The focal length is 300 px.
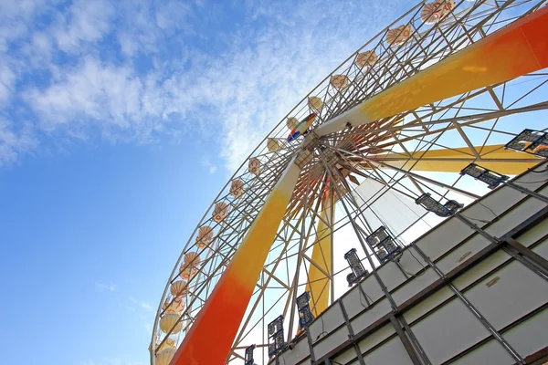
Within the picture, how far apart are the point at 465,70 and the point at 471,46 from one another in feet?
1.66

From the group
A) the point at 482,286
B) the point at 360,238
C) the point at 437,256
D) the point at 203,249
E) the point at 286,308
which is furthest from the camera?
the point at 203,249

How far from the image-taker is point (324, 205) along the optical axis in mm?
14266

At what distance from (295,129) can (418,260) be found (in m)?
9.34

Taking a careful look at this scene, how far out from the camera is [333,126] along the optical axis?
37.4ft

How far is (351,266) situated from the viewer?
773 centimetres

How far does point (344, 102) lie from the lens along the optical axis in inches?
562

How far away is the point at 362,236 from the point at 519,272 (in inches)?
180

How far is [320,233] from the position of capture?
47.2 feet

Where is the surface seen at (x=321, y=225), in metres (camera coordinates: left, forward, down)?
(-2.38, 15.07, 2.15)

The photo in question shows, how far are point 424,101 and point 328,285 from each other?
9.12m

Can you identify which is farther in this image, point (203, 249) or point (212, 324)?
point (203, 249)

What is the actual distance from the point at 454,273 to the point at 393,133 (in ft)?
29.3

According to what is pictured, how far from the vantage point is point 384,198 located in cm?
1284

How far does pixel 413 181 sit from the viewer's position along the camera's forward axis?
437 inches

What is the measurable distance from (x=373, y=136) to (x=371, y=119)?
439 cm

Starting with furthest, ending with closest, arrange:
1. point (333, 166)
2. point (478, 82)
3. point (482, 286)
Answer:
point (333, 166), point (478, 82), point (482, 286)

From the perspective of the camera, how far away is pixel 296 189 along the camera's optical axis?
1387cm

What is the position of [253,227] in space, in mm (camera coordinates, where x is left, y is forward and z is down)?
(639, 9445, 1406)

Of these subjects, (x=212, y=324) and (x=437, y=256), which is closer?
(x=437, y=256)

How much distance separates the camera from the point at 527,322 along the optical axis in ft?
12.7

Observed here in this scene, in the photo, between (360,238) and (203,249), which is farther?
(203,249)

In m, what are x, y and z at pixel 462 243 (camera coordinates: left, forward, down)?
(-3.50, 5.64, 1.13)
